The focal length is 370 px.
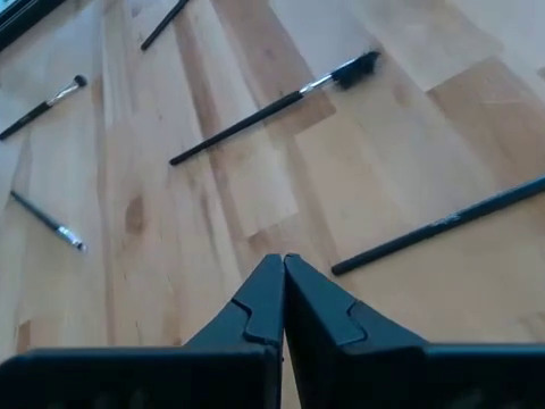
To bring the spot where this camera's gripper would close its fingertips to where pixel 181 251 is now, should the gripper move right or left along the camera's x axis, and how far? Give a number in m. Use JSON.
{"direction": "left", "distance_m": 0.060}

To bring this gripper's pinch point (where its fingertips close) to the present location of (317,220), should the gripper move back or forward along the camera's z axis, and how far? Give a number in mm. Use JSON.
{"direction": "forward", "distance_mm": 86}

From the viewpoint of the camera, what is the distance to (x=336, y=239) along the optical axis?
187 mm

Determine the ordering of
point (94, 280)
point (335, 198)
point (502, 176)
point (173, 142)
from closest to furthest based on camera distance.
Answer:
1. point (502, 176)
2. point (335, 198)
3. point (94, 280)
4. point (173, 142)

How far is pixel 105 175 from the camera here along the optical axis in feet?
0.950

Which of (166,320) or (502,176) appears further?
(166,320)

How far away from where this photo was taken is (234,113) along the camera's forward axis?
25.9cm

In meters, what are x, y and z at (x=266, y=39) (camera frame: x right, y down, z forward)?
(-0.005, -0.127, 0.282)

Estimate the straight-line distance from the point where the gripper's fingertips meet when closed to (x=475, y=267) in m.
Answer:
0.093

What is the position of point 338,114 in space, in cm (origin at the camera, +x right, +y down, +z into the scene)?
(3.9, -5.4, 22.2)

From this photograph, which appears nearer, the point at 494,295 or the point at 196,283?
the point at 494,295

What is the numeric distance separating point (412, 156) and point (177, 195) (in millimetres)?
147

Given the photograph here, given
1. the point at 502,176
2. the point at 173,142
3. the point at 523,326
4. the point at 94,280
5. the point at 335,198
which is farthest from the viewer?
the point at 173,142

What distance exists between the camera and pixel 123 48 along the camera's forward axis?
37.3 cm

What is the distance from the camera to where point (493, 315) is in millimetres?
147

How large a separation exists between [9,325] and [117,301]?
10.5cm

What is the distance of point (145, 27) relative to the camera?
37.2 cm

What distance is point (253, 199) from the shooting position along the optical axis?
21.9 cm

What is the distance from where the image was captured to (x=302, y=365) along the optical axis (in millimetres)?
81

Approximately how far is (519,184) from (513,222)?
18 mm

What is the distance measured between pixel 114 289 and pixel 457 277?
0.196m

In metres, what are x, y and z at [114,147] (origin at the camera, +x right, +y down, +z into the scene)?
(-0.133, -0.048, 0.301)

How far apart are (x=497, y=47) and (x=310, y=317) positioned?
19.8cm

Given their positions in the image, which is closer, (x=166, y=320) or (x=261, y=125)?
(x=166, y=320)

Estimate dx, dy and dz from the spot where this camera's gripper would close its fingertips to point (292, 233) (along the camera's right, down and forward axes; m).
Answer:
(0.006, -0.003, 0.089)

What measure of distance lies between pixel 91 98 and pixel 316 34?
23.0cm

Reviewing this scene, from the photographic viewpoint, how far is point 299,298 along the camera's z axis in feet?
0.266
